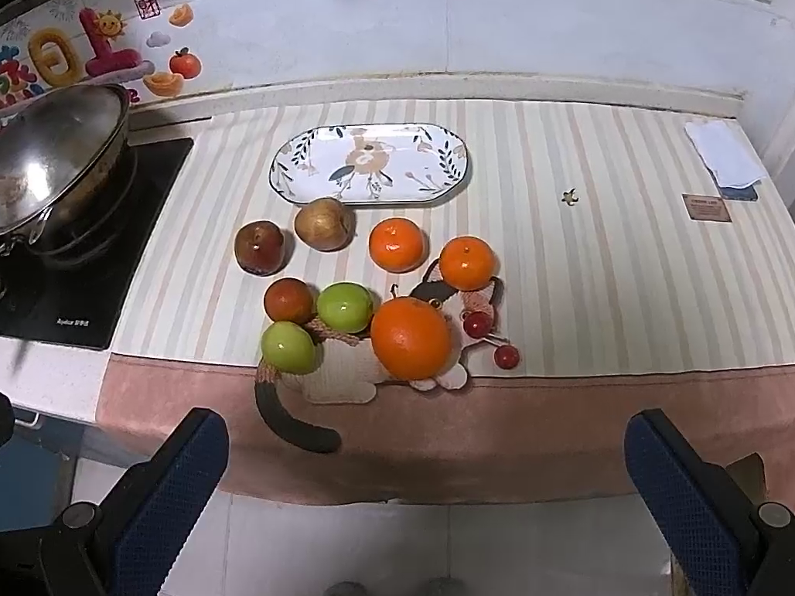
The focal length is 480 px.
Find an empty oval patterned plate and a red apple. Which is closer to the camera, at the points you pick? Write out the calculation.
Empty oval patterned plate: pixel (306, 168), depth ≈ 66.0 cm
Red apple: pixel (257, 246), depth ≈ 53.1 cm
Compare the depths: 53.1 < 66.0
Closer to the camera: red apple
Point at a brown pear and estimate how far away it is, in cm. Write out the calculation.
Position in the image: (322, 224)
Edge pixels: (296, 213), (354, 236)
Span in pixels = √((354 - 296)² + (236 - 213)²) = 62 px
True span ≈ 7.5 cm
Depth = focal length × true span / span in pixels = 480 × 7.5 / 62 = 58.1 cm
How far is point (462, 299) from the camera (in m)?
0.536
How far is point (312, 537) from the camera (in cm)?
105.4
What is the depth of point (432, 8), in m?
0.621
